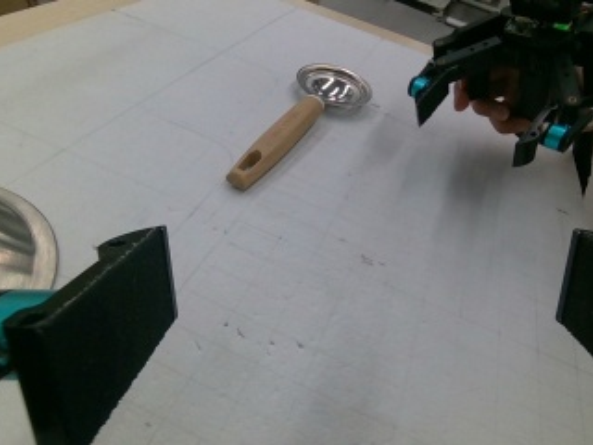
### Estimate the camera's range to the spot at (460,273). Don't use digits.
twenty-six centimetres

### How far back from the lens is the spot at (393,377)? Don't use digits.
twenty centimetres

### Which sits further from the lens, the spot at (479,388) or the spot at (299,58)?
the spot at (299,58)

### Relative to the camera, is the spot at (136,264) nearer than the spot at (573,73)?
yes

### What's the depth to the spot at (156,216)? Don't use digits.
twenty-five centimetres

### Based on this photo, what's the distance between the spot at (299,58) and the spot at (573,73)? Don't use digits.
twenty-seven centimetres

